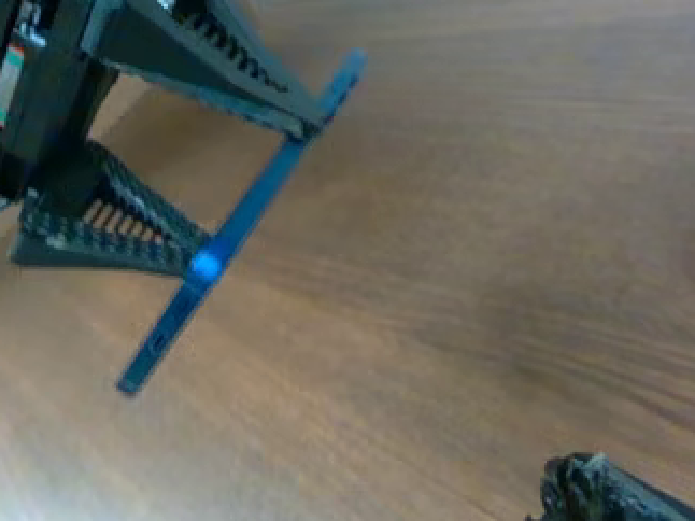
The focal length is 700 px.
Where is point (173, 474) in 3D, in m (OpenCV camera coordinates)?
(-0.104, 0.128, 0.412)

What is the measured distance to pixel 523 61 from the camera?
0.522 m

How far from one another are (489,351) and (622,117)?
0.562 ft

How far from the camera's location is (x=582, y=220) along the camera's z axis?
0.398m

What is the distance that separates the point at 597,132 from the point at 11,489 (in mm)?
456

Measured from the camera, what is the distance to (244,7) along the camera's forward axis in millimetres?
931

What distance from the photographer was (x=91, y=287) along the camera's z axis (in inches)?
24.37

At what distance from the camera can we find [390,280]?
43.6 centimetres

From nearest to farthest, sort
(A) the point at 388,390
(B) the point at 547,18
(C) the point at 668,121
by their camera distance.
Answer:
(A) the point at 388,390 < (C) the point at 668,121 < (B) the point at 547,18

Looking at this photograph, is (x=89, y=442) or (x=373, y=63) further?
(x=373, y=63)

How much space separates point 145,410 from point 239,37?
0.315 meters

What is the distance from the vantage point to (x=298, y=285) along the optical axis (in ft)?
1.560

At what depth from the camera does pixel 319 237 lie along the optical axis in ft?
1.637

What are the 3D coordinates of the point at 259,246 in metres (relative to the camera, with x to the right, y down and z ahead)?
(-0.068, -0.011, 0.531)

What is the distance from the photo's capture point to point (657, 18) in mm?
483

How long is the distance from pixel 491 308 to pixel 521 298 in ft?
0.052

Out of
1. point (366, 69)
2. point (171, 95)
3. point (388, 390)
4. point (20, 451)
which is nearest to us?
point (388, 390)

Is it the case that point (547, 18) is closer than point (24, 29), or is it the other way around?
point (24, 29)

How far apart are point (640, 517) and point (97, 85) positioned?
22.4 cm

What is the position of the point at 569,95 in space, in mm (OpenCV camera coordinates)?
(139, -106, 472)

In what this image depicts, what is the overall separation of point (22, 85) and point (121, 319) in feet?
1.269

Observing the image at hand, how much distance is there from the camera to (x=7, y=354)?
24.16 inches

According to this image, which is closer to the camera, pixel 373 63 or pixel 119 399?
pixel 119 399
